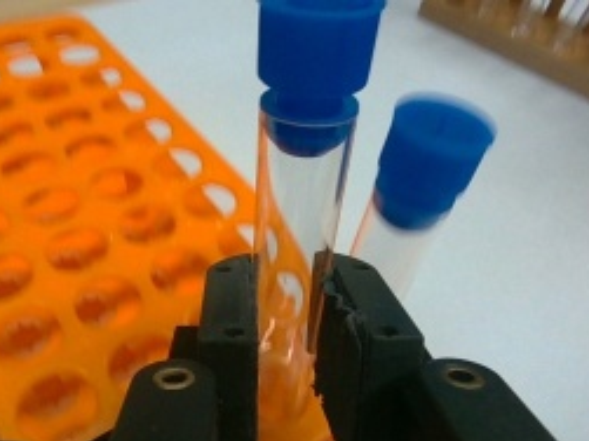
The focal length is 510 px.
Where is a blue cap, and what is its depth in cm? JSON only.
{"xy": [442, 134], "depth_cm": 8.0}
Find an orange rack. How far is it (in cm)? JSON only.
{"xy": [29, 205], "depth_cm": 16.2}
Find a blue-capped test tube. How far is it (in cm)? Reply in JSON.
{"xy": [317, 34], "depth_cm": 5.7}
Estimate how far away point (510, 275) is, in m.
0.221
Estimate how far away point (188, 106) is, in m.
0.291
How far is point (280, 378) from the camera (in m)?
0.097
